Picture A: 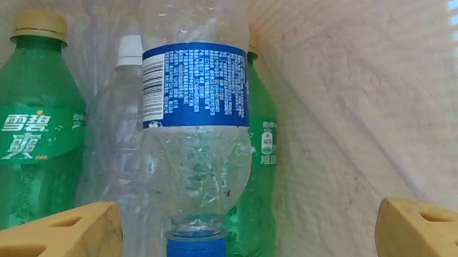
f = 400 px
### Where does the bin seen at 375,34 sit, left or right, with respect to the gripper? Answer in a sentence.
Measured against the claw, the bin seen at 375,34 lies right.

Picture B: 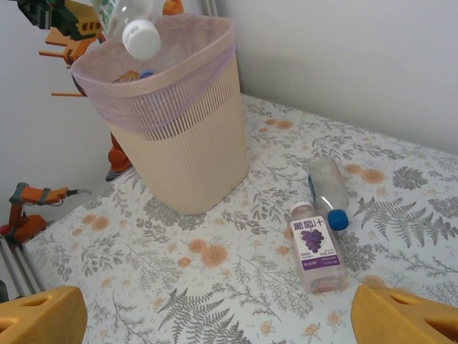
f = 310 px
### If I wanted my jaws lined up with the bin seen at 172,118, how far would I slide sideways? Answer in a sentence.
The side-to-side move that centers the gripper on the bin seen at 172,118 is 6.7 cm to the left.

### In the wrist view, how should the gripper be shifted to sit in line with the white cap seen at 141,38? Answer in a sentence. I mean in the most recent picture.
The horizontal and vertical correction to target the white cap seen at 141,38 is 8.4 cm to the left and 7.0 cm up.

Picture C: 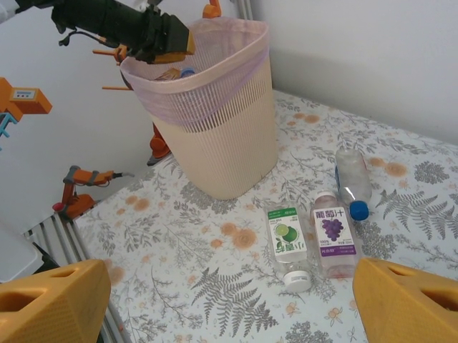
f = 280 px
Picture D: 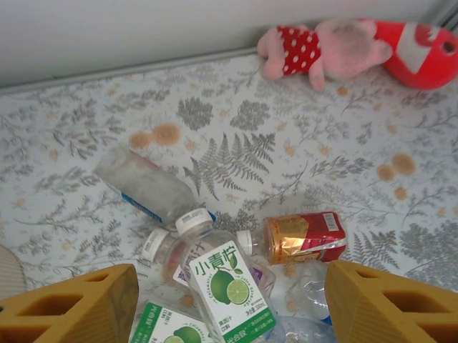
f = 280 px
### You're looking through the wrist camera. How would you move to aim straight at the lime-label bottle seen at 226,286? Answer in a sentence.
To point right at the lime-label bottle seen at 226,286, I need to shift 0.4 cm to the left and 15.3 cm down.

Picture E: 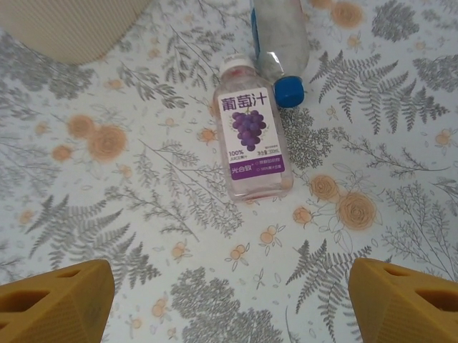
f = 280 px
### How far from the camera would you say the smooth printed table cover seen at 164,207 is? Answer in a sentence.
The smooth printed table cover seen at 164,207 appears at a camera distance of 31.0 cm.

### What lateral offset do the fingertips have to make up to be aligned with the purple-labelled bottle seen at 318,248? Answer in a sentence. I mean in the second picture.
The horizontal offset in the image from the tool tip to the purple-labelled bottle seen at 318,248 is 15.1 cm to the right.

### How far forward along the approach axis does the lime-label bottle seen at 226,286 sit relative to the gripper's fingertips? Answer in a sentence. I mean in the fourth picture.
Looking down the gripper's axis, the fingertips are behind the lime-label bottle seen at 226,286 by 13.5 cm.

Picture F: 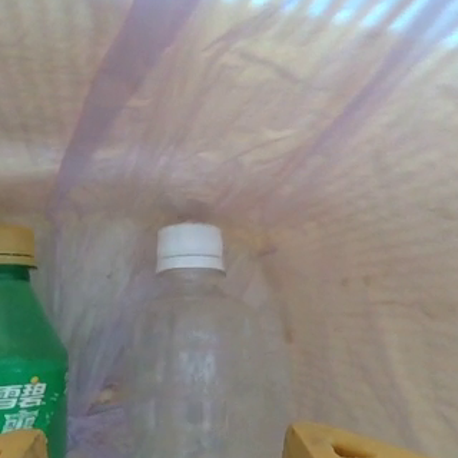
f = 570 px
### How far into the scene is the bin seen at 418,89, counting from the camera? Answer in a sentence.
The bin seen at 418,89 is at a depth of 12.1 cm.

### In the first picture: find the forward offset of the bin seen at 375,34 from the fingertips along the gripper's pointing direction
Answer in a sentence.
The axial distance from the jaws to the bin seen at 375,34 is 9.3 cm.

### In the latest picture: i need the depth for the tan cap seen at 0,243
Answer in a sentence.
The tan cap seen at 0,243 is at a depth of 23.1 cm.

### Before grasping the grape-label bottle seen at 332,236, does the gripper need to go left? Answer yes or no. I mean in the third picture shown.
no

